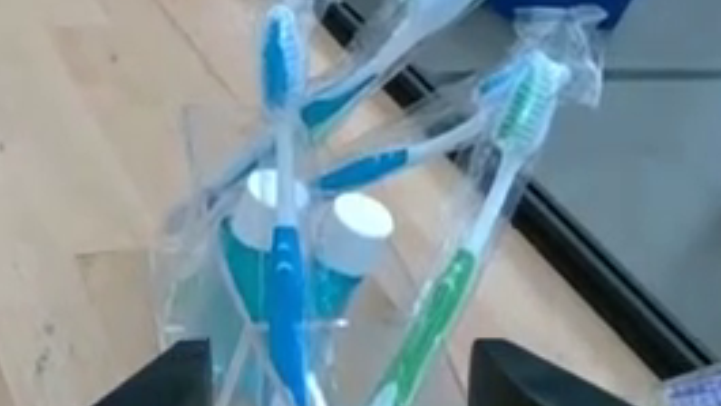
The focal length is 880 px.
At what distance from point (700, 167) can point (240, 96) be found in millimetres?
2420

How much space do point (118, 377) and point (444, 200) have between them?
24.1cm

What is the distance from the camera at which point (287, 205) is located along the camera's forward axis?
0.895ft

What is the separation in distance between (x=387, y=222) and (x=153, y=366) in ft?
0.71

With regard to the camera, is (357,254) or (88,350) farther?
(88,350)

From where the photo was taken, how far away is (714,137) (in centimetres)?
289.7

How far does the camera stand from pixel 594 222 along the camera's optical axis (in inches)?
89.09

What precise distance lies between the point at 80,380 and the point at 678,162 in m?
2.59

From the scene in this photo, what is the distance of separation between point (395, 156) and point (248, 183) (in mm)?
63

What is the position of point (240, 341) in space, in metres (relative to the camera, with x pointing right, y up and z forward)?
(-0.040, -0.045, 0.284)

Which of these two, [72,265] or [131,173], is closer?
[72,265]

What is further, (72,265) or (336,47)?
(336,47)

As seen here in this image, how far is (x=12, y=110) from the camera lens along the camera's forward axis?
0.45 meters

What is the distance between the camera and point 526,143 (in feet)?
0.93

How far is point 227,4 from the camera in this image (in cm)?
62.5

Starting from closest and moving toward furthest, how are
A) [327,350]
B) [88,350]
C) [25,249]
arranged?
[327,350], [88,350], [25,249]

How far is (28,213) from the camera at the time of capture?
0.39m

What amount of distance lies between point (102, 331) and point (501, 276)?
0.720ft

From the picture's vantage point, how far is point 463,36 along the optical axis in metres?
2.89

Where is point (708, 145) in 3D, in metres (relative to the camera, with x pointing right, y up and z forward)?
(1.055, 0.174, 2.846)

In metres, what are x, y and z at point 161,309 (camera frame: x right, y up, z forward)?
(-0.086, -0.046, 0.371)

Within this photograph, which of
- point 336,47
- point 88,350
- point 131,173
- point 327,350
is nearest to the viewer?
point 327,350

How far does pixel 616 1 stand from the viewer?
3.23 m
